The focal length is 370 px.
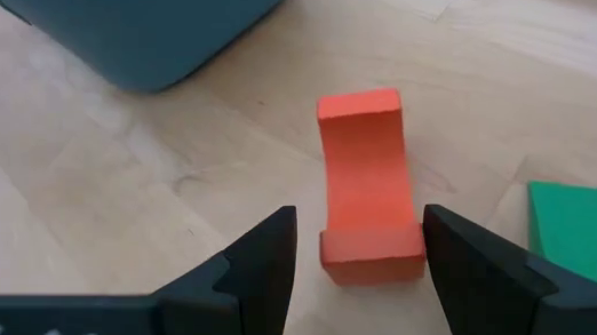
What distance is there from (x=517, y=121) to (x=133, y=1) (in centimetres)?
15.6

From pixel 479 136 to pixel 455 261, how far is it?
0.074 m

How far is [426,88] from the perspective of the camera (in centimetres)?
15.6

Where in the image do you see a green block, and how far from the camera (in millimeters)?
(590,233), 104 millimeters

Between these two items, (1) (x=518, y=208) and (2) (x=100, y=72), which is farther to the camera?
(2) (x=100, y=72)

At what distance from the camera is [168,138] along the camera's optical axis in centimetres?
17.8

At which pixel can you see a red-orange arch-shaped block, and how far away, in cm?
(364, 182), 12.6 cm

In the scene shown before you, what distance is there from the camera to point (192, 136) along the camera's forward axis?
0.175 meters

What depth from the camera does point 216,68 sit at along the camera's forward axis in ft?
0.639

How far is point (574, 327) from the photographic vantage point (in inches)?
1.89

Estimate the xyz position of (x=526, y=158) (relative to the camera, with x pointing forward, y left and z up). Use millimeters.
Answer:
(130, -84, 3)

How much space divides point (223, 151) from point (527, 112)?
5.00 inches

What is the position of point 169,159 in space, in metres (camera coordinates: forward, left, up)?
(0.171, 0.058, 0.004)

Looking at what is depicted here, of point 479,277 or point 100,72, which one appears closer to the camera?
point 479,277

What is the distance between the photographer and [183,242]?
0.148 metres

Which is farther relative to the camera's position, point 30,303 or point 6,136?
point 6,136

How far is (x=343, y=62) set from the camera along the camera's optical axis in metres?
0.175

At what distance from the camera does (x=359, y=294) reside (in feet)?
0.401
